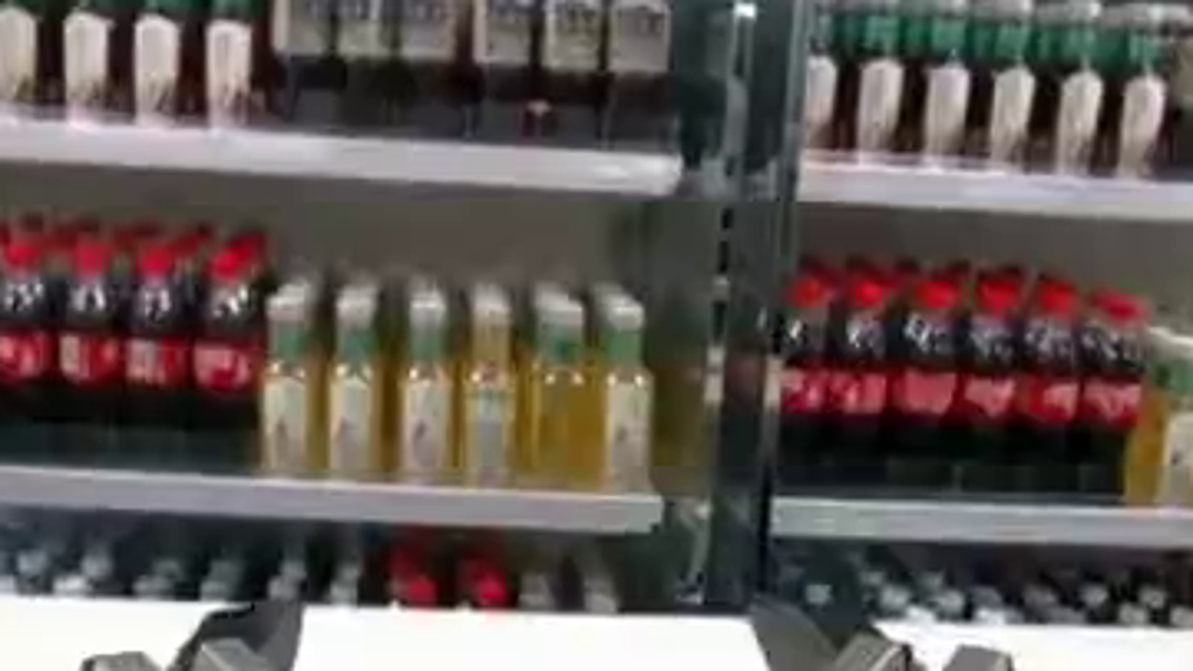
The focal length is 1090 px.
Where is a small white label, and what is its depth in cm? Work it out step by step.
Location: (153, 31)
Edges: (156, 18), (156, 120)
Apparent span = 120 - 18 = 102 px
Real span ~ 10.5 cm
Depth = focal length * real span / apparent span = 1090 * 10.5 / 102 = 112.2 cm
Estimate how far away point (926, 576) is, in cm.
134.1
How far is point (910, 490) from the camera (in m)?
1.208
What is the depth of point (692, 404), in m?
1.101
